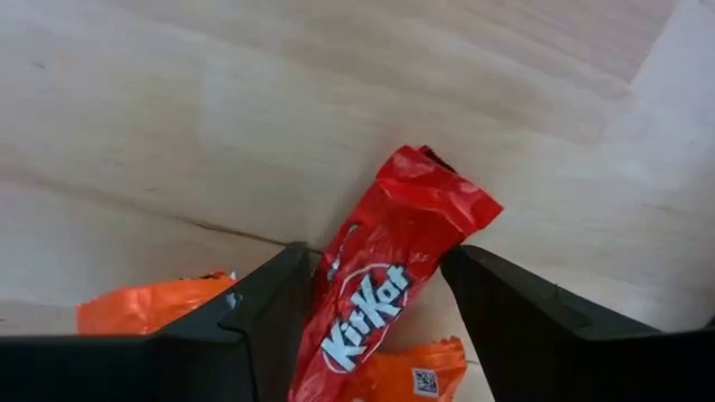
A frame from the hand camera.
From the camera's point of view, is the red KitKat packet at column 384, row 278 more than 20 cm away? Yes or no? No.
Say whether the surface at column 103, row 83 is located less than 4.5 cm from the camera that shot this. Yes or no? No.
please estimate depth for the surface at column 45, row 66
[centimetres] 8.2 cm.
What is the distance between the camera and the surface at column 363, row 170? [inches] 3.9 in.
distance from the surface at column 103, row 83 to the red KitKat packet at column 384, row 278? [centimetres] 8.3 cm.
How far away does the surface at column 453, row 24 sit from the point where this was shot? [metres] 0.083 m.
